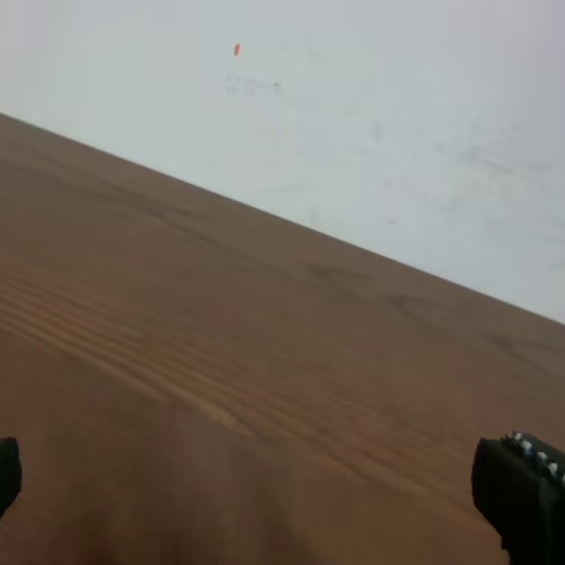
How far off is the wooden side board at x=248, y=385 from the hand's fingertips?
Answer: The fingertips are 10.7in from the wooden side board at x=248, y=385.
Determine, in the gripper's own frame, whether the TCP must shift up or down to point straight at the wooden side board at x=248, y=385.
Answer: For pointing at the wooden side board at x=248, y=385, the required vertical shift in gripper coordinates is down.
